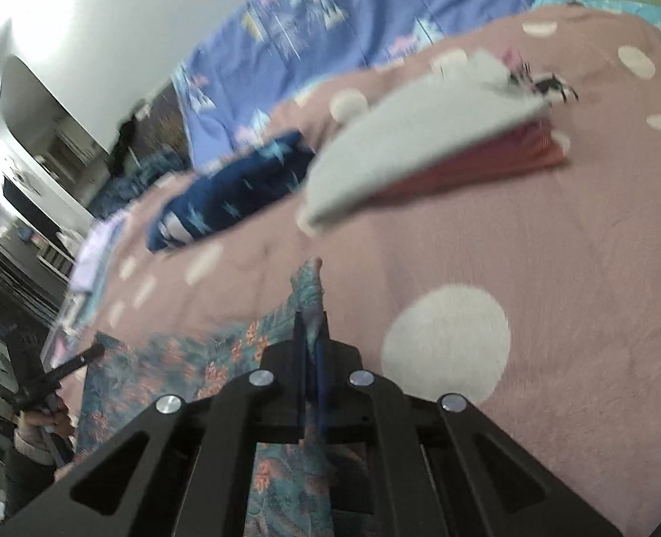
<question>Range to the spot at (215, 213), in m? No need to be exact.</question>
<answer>0.41</answer>
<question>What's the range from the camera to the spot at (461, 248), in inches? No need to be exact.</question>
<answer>6</answer>
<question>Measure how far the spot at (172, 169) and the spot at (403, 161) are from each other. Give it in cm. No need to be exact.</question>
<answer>106</answer>
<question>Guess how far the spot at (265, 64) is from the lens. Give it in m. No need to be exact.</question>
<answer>0.76</answer>
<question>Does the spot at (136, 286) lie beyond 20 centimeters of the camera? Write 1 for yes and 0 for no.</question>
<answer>1</answer>
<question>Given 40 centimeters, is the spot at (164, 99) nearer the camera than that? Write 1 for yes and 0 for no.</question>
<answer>0</answer>
